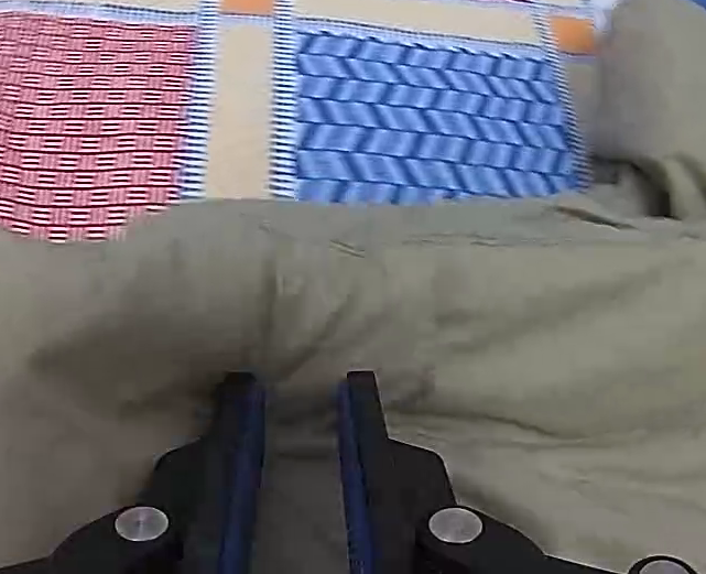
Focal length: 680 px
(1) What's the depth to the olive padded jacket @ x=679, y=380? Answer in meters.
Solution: About 0.125 meters
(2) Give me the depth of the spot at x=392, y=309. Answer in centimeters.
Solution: About 12.4 centimeters
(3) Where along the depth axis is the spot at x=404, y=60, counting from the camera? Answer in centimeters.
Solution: About 21.4 centimeters
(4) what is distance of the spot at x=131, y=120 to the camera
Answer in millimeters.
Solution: About 183 millimeters
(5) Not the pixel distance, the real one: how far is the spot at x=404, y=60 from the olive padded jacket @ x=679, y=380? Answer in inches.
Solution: About 5.4 inches
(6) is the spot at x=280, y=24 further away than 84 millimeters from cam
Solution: Yes
